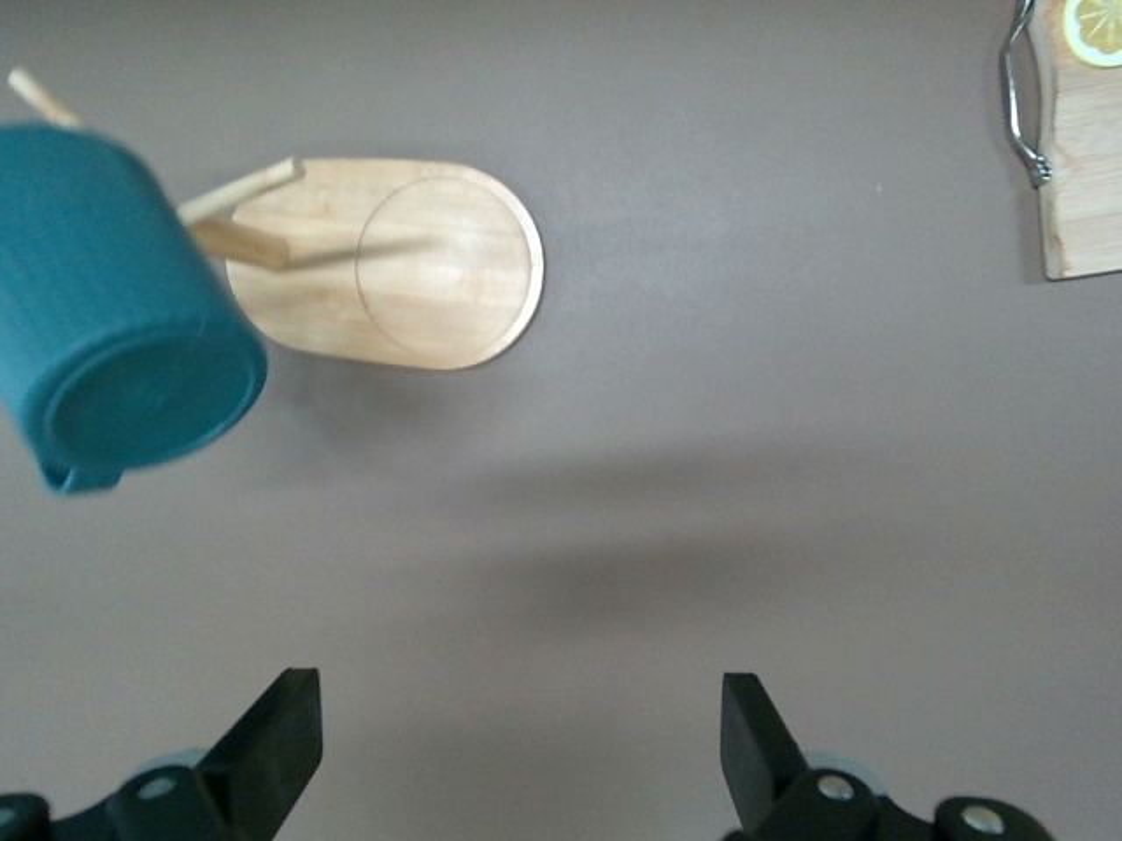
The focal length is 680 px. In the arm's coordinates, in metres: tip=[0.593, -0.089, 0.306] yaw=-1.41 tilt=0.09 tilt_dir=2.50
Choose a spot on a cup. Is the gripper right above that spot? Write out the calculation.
Cup: at (114, 307)
Spot straight below the gripper: (579, 452)
Gap right in the picture ≈ -0.125 m
Gap up in the picture ≈ 0.094 m
Picture right, in the arm's axes = (cos(yaw), sin(yaw)) = (cos(-1.41), sin(-1.41)) = (0.160, -0.987)
Picture up, in the arm's axes = (-sin(yaw), cos(yaw)) = (0.987, 0.160)
Move = gap right × picture right + gap up × picture up = -0.125 × (0.160, -0.987) + 0.094 × (0.987, 0.160) = (0.073, 0.138) m
New position = tip + move = (0.593, -0.089) + (0.073, 0.138) = (0.666, 0.049) m
Distance to move = √(0.073² + 0.138²) = 0.156 m
Lined up (within 0.02 m)? 0.156 ≥ 0.02, so no
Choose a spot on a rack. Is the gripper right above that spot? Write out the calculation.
Rack: at (397, 261)
Spot straight below the gripper: (579, 452)
Gap right in the picture ≈ -0.121 m
Gap up in the picture ≈ 0.131 m
Picture right, in the arm's axes = (cos(yaw), sin(yaw)) = (cos(-1.41), sin(-1.41)) = (0.160, -0.987)
Picture up, in the arm's axes = (-sin(yaw), cos(yaw)) = (0.987, 0.160)
Move = gap right × picture right + gap up × picture up = -0.121 × (0.160, -0.987) + 0.131 × (0.987, 0.160) = (0.110, 0.140) m
New position = tip + move = (0.593, -0.089) + (0.110, 0.140) = (0.703, 0.051) m
Distance to move = √(0.110² + 0.140²) = 0.178 m
Lined up (within 0.02 m)? 0.178 ≥ 0.02, so no
